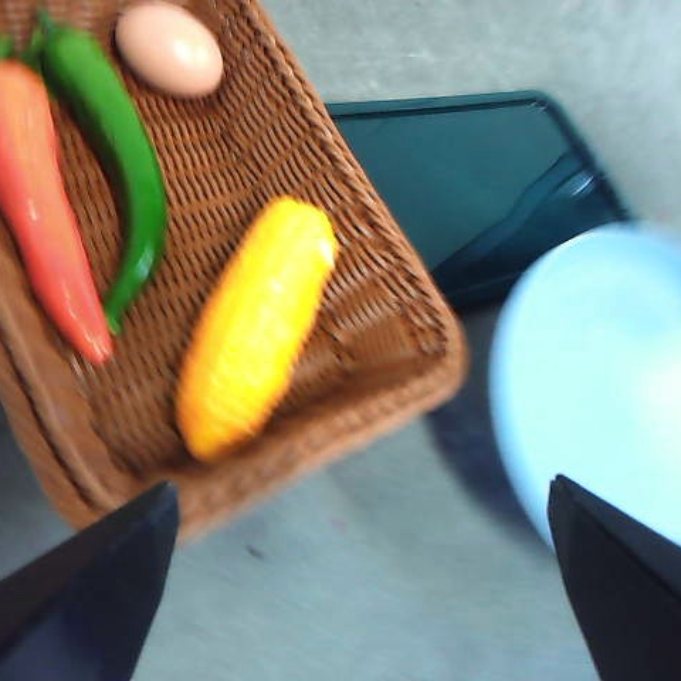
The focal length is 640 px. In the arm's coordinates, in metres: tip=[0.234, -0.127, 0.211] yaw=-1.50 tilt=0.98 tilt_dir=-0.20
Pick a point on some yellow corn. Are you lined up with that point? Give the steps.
Yellow corn: at (256, 325)
Going straight down, the gripper lands at: (202, 642)
Gap right in the picture ≈ -0.002 m
Gap up in the picture ≈ 0.120 m
Picture right, in the arm's axes = (cos(yaw), sin(yaw)) = (cos(-1.50), sin(-1.50)) = (0.071, -0.997)
Picture up, in the arm's axes = (-sin(yaw), cos(yaw)) = (0.997, 0.071)
Move = gap right × picture right + gap up × picture up = -0.002 × (0.071, -0.997) + 0.120 × (0.997, 0.071) = (0.119, 0.011) m
New position = tip + move = (0.234, -0.127) + (0.119, 0.011) = (0.353, -0.116) m
Length of the move = √(0.119² + 0.011²) = 0.120 m
Lined up (within 0.02 m)? 0.120 ≥ 0.02, so no
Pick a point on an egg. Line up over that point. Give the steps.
Egg: at (173, 53)
Going straight down, the gripper lands at: (202, 642)
Gap right in the picture ≈ -0.062 m
Gap up in the picture ≈ 0.281 m
Picture right, in the arm's axes = (cos(yaw), sin(yaw)) = (cos(-1.50), sin(-1.50)) = (0.071, -0.997)
Picture up, in the arm's axes = (-sin(yaw), cos(yaw)) = (0.997, 0.071)
Move = gap right × picture right + gap up × picture up = -0.062 × (0.071, -0.997) + 0.281 × (0.997, 0.071) = (0.276, 0.082) m
New position = tip + move = (0.234, -0.127) + (0.276, 0.082) = (0.510, -0.045) m
Length of the move = √(0.276² + 0.082²) = 0.288 m
Lined up to begin with (within 0.02 m)? 0.288 ≥ 0.02, so no
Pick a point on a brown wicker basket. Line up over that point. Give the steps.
Brown wicker basket: at (385, 355)
Going straight down, the gripper lands at: (202, 642)
Gap right in the picture ≈ 0.071 m
Gap up in the picture ≈ 0.134 m
Picture right, in the arm's axes = (cos(yaw), sin(yaw)) = (cos(-1.50), sin(-1.50)) = (0.071, -0.997)
Picture up, in the arm's axes = (-sin(yaw), cos(yaw)) = (0.997, 0.071)
Move = gap right × picture right + gap up × picture up = 0.071 × (0.071, -0.997) + 0.134 × (0.997, 0.071) = (0.139, -0.061) m
New position = tip + move = (0.234, -0.127) + (0.139, -0.061) = (0.373, -0.188) m
Length of the move = √(0.139² + (-0.061)²) = 0.152 m
Lined up to begin with (within 0.02 m)? 0.152 ≥ 0.02, so no
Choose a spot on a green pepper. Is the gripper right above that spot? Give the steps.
Green pepper: at (81, 77)
Going straight down, the gripper lands at: (202, 642)
Gap right in the picture ≈ -0.102 m
Gap up in the picture ≈ 0.245 m
Picture right, in the arm's axes = (cos(yaw), sin(yaw)) = (cos(-1.50), sin(-1.50)) = (0.071, -0.997)
Picture up, in the arm's axes = (-sin(yaw), cos(yaw)) = (0.997, 0.071)
Move = gap right × picture right + gap up × picture up = -0.102 × (0.071, -0.997) + 0.245 × (0.997, 0.071) = (0.237, 0.119) m
New position = tip + move = (0.234, -0.127) + (0.237, 0.119) = (0.471, -0.008) m
Length of the move = √(0.237² + 0.119²) = 0.265 m
Lined up (within 0.02 m)? 0.265 ≥ 0.02, so no
